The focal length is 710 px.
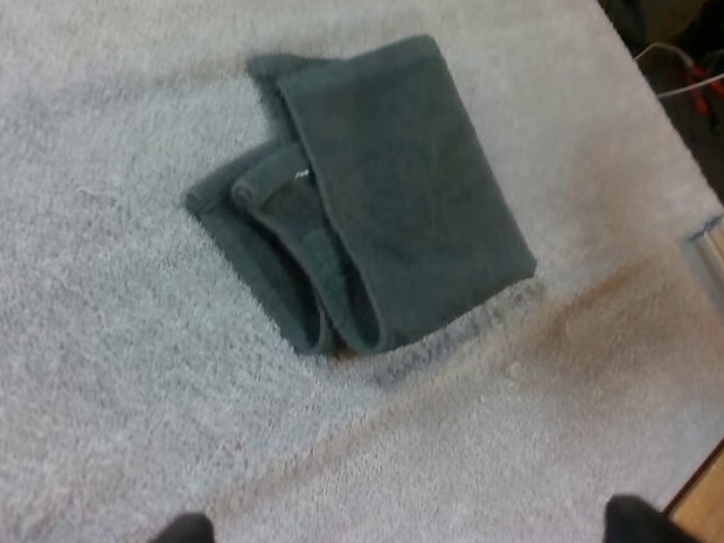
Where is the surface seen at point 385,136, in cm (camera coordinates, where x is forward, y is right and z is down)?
(38.4, 1.3, -7.3)

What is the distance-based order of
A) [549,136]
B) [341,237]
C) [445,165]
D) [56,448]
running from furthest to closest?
[549,136], [445,165], [341,237], [56,448]

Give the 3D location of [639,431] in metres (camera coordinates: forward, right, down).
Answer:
(0.423, 0.166, 0.096)

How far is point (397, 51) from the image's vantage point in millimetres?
410

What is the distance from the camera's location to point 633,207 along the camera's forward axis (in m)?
0.500

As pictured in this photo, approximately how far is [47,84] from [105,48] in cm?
3.3

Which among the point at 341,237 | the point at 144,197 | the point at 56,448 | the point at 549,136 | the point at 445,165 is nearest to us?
the point at 56,448

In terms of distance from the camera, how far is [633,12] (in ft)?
2.670

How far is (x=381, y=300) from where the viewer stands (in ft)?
1.126

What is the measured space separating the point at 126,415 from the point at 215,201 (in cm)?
10.0

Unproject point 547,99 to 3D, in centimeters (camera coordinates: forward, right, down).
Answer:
(48.3, 12.5, -11.6)

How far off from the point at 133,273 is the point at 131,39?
111 millimetres

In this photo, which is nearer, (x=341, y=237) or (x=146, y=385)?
(x=146, y=385)

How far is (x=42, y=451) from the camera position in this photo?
24.8cm

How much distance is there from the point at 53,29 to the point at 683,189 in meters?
0.451

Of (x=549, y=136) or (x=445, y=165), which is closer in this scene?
(x=445, y=165)

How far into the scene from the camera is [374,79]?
394 millimetres

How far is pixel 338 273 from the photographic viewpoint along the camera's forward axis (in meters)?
0.337

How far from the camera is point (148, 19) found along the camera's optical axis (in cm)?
33.1

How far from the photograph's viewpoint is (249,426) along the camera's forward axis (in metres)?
0.291

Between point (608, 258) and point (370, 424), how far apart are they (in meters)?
0.225

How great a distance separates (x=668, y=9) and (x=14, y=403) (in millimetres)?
813
